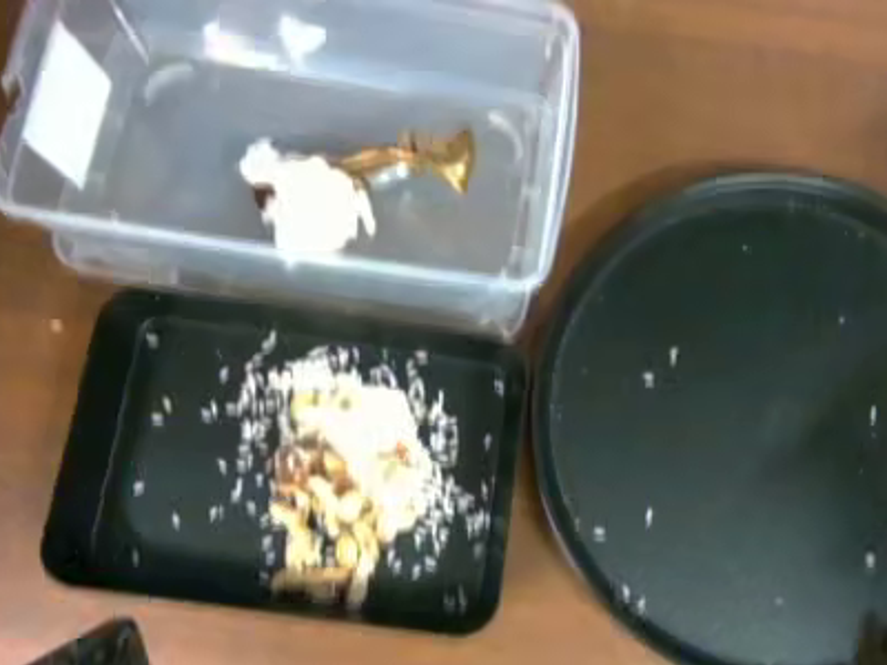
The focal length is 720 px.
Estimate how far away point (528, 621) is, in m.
0.466
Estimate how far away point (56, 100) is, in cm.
43.2
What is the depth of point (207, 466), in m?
0.468
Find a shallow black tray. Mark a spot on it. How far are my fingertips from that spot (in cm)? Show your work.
Where the fingertips would meet: at (497, 655), depth ≈ 9.5 cm
Shallow black tray: at (105, 479), depth ≈ 45.8 cm
Ahead = object depth − fingertip depth = 45.8 − 9.5 = 36.3 cm
Right of the fingertips ≈ -25.5 cm
Down from the fingertips ≈ 1.7 cm
Distance = √(ahead² + right² + down²) = √(36.3² + (-25.5)² + 1.7²) = 44.4 cm
